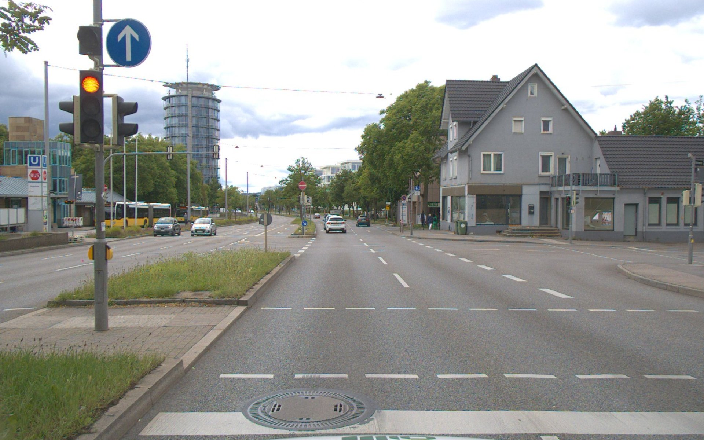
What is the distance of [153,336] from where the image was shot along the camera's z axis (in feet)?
24.1

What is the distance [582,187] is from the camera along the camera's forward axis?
39693 millimetres

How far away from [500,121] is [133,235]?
96.6 ft

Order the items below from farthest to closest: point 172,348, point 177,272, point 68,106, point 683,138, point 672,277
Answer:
point 683,138 > point 672,277 > point 177,272 > point 68,106 > point 172,348

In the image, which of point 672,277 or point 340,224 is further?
point 340,224

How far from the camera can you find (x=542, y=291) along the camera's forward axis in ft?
41.3

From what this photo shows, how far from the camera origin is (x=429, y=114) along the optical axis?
2316 inches

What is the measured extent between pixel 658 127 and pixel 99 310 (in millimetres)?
51559

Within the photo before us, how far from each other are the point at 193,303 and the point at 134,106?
136 inches

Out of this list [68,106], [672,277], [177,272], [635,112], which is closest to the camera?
[68,106]

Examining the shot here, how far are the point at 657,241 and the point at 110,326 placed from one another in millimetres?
40151

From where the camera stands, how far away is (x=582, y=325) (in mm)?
8719

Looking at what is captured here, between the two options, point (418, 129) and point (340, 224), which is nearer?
point (340, 224)

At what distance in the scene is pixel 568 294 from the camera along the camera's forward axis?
1216 centimetres

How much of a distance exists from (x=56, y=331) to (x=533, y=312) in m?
7.06

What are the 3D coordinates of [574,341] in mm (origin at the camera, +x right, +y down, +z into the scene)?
(2758, 1510, 7521)

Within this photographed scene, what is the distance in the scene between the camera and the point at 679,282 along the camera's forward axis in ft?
44.4

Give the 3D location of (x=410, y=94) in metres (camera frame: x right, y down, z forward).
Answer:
(5.63, -12.50, 63.38)

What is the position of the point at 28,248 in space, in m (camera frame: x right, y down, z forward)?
(-16.03, 1.49, 28.82)

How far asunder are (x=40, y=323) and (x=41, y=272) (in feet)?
32.6

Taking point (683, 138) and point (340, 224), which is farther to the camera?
point (340, 224)

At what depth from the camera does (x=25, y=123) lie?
213 ft

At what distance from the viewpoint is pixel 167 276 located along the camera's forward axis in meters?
11.4
